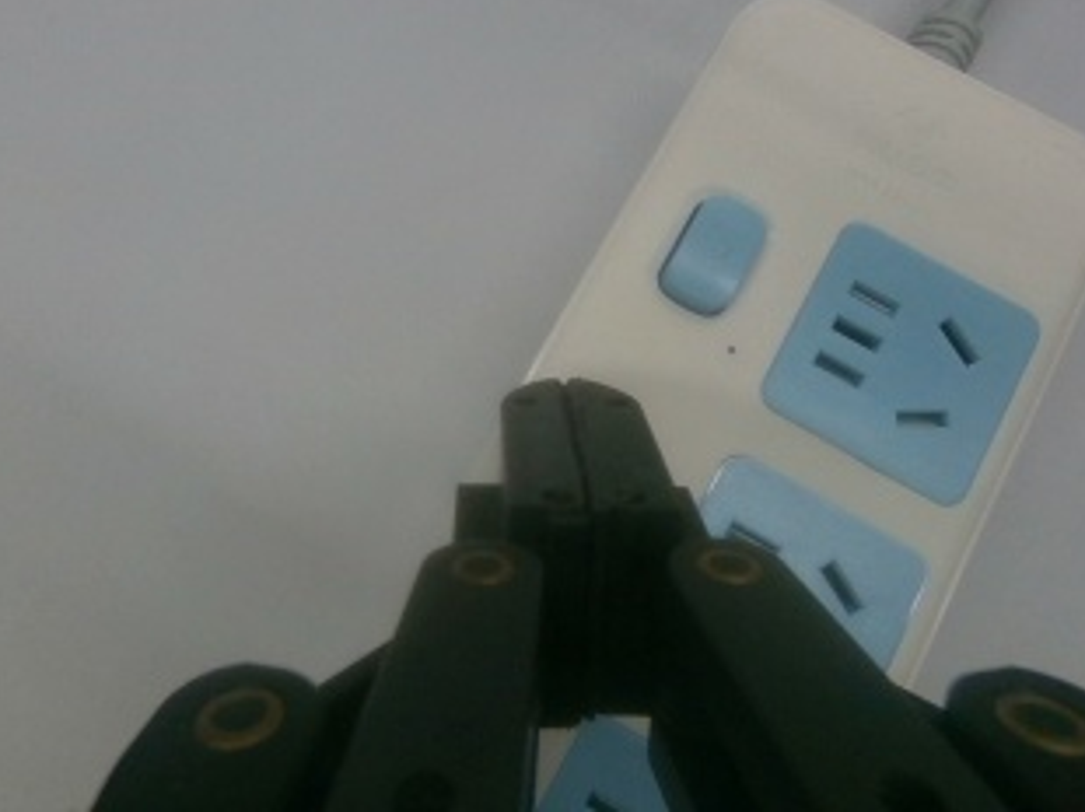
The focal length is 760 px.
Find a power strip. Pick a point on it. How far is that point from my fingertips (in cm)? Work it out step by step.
Where the fingertips would meet: pixel (555, 436), depth ≈ 11.2 cm
Power strip: pixel (824, 306), depth ≈ 11.8 cm
Ahead = object depth − fingertip depth = 11.8 − 11.2 = 0.6 cm
Right of the fingertips ≈ 4.2 cm
Down from the fingertips ≈ -2.0 cm
Total distance = √(ahead² + right² + down²) = √(0.6² + 4.2² + (-2.0)²) = 4.7 cm
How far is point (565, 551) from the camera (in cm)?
7.8
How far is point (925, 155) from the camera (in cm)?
12.3
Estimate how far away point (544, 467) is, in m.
0.083
